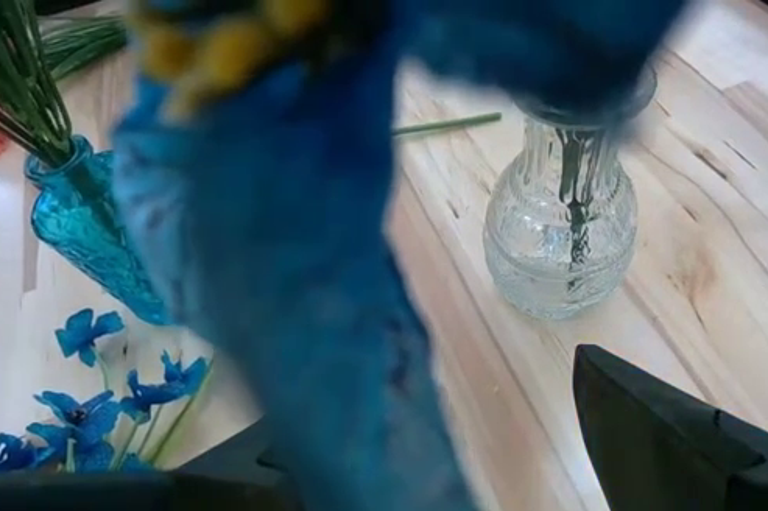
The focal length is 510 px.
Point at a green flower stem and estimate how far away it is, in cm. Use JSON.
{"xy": [458, 123], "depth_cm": 37.3}
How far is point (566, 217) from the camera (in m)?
0.228
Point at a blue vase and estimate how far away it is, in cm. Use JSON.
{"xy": [73, 215], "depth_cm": 24.3}
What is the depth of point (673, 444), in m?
0.068
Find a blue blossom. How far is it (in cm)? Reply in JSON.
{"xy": [77, 337], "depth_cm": 27.9}
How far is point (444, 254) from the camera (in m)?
0.312
